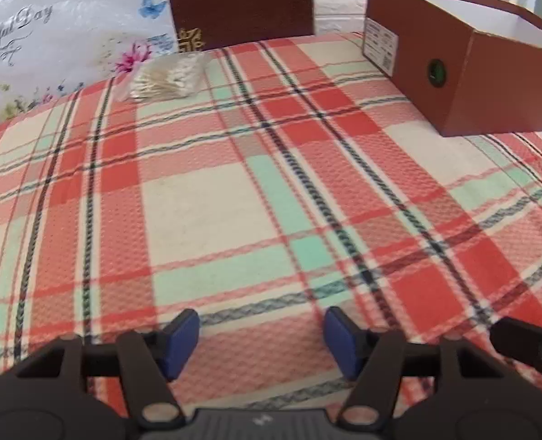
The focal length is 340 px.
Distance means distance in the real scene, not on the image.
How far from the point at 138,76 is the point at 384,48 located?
0.893ft

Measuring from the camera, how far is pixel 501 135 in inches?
11.07

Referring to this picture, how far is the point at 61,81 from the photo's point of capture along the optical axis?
39.2 centimetres

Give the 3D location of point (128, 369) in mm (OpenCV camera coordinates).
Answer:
(-35, 37, 73)

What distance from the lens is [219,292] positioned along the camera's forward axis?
0.175 meters

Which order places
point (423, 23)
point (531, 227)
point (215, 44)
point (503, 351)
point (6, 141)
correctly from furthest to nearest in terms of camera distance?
1. point (215, 44)
2. point (6, 141)
3. point (423, 23)
4. point (531, 227)
5. point (503, 351)

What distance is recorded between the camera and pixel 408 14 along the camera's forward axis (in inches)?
10.43

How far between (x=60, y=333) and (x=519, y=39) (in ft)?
2.159

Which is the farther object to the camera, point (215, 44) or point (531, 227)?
point (215, 44)

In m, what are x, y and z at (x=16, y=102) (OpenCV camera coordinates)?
(-0.377, -0.182, 0.380)

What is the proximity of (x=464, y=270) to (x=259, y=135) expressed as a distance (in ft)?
0.616

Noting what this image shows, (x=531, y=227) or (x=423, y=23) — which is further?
(x=423, y=23)

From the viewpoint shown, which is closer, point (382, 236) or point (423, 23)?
point (382, 236)

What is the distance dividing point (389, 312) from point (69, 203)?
0.235 m

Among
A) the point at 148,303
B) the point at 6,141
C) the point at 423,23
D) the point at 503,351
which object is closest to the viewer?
the point at 503,351

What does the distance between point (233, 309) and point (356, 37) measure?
0.432m

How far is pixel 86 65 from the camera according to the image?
393mm

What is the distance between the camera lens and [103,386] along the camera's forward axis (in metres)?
0.135

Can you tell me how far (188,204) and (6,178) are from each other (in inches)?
8.57

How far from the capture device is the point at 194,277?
7.19 inches

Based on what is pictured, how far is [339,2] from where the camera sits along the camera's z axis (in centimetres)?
46.8

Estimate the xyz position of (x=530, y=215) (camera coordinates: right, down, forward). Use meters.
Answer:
(0.196, -0.006, 0.201)

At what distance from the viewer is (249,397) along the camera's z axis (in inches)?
5.33
